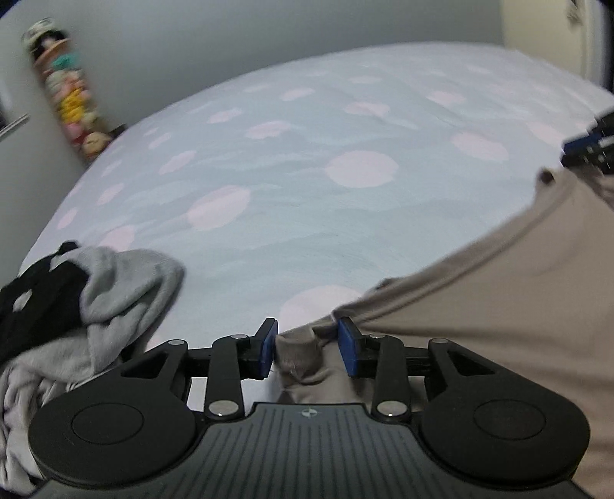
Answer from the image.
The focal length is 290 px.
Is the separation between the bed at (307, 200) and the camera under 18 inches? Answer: yes
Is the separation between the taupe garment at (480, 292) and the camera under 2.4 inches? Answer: no
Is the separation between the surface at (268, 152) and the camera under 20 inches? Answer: yes
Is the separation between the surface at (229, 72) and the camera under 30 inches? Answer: no
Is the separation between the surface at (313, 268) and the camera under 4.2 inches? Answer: no
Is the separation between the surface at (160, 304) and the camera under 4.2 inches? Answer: no
